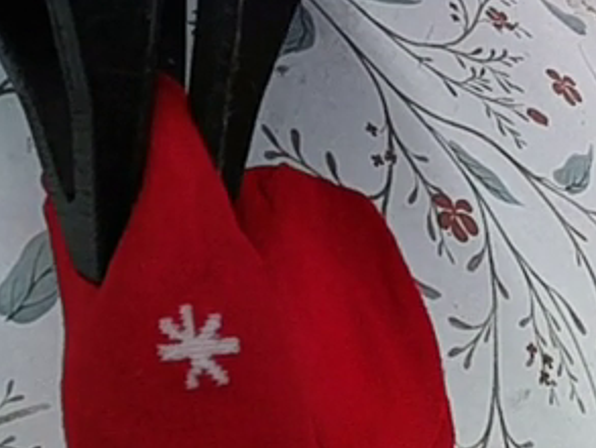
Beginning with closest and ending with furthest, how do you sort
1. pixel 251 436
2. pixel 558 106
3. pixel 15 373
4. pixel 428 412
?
1. pixel 251 436
2. pixel 15 373
3. pixel 428 412
4. pixel 558 106

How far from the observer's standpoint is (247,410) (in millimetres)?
98

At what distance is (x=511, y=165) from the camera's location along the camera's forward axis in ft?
0.699

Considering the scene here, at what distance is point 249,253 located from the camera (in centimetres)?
10.8

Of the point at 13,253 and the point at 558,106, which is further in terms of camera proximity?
the point at 558,106

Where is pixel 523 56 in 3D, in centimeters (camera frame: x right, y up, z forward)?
(8.7, 6.1, 24.9)

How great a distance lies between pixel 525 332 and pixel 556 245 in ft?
0.116

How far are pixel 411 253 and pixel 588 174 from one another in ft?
0.302

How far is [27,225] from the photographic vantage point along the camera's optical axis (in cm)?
13.9

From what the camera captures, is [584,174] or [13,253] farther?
[584,174]

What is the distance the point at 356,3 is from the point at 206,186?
137 millimetres

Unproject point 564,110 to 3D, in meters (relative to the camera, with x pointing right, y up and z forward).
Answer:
(0.099, 0.039, 0.242)

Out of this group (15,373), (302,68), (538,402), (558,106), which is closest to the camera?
(15,373)

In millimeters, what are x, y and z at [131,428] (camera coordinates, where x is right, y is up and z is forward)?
(-23, -30, 95)

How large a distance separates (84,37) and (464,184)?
0.446ft

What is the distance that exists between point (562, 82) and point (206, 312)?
0.660 ft

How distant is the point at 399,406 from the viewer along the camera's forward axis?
0.141m

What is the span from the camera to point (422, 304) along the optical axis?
158 millimetres

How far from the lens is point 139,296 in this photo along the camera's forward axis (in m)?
0.100

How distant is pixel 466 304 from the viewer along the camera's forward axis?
17.9 cm

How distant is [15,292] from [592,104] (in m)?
0.220

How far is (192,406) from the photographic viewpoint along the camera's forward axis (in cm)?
9.6
